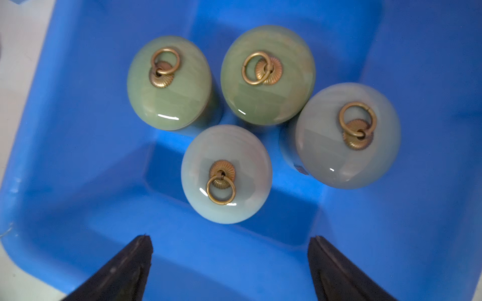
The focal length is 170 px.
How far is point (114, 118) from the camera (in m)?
0.185
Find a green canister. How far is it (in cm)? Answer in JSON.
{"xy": [171, 88], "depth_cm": 14.8}
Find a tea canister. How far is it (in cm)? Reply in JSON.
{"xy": [268, 63], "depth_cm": 13.3}
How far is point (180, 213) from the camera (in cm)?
22.0
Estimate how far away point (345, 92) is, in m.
0.131
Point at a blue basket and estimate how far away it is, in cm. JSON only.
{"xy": [93, 189], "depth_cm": 17.8}
